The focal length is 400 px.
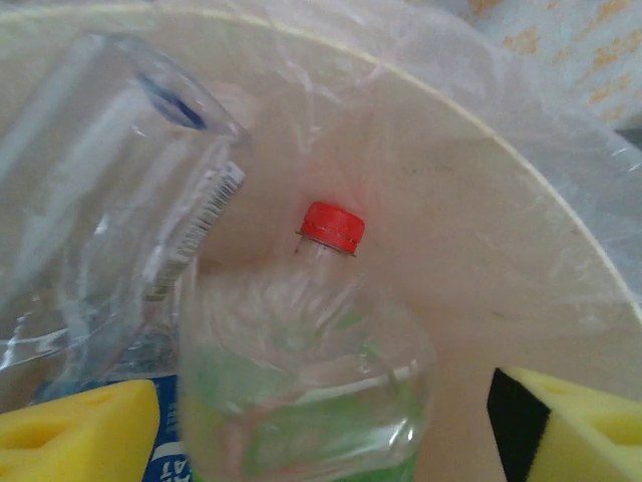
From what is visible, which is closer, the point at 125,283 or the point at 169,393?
the point at 125,283

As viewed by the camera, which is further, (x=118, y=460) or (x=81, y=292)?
(x=81, y=292)

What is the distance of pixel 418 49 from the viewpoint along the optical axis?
124mm

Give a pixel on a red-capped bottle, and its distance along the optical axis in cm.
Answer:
[321,351], 18.6 cm

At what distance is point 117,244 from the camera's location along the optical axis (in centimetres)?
10.0

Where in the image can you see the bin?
[482,251]

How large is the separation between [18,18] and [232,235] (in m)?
0.14

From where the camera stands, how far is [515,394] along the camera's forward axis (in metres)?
0.08

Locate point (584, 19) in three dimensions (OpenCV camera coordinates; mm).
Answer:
(247, -205, 360)

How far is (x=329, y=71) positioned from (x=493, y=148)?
0.198ft

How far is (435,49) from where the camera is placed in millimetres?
123

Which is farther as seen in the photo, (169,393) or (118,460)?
(169,393)

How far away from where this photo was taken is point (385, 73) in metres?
0.13

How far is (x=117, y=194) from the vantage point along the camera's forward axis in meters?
0.10

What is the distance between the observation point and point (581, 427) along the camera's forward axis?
6.2 cm

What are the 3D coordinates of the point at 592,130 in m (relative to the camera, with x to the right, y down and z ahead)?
(0.083, -0.033, 0.117)

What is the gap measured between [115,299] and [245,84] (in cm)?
7.8

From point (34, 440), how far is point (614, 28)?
1.725 feet

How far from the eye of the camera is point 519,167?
0.427 ft
